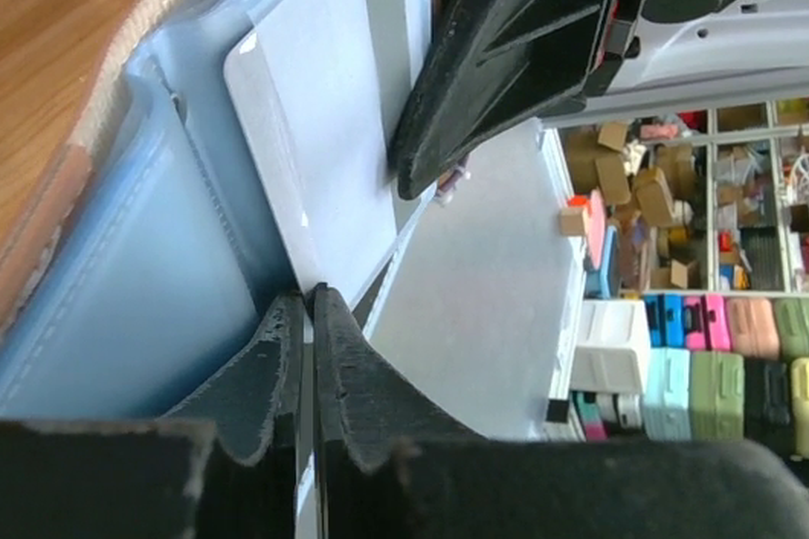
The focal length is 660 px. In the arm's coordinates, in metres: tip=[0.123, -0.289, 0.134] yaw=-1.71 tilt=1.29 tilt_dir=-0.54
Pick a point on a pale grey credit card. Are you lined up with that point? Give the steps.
Pale grey credit card: at (339, 106)
Where the gripper would land if it went straight down: (5, 309)
Gap right in the picture ≈ -0.027 m, ignoring height (the point only appears right of the landing spot because of the viewpoint)
Gap up in the picture ≈ 0.033 m
Picture right, in the arm's axes = (cos(yaw), sin(yaw)) = (cos(-1.71), sin(-1.71)) = (-0.139, -0.990)
Picture up, in the arm's axes = (-sin(yaw), cos(yaw)) = (0.990, -0.139)
Move = gap right × picture right + gap up × picture up = -0.027 × (-0.139, -0.990) + 0.033 × (0.990, -0.139) = (0.036, 0.022) m
New position = tip + move = (0.123, -0.289) + (0.036, 0.022) = (0.159, -0.267) m
Distance to move = √(0.036² + 0.022²) = 0.042 m
Lined up (within 0.02 m)? 0.042 ≥ 0.02, so no
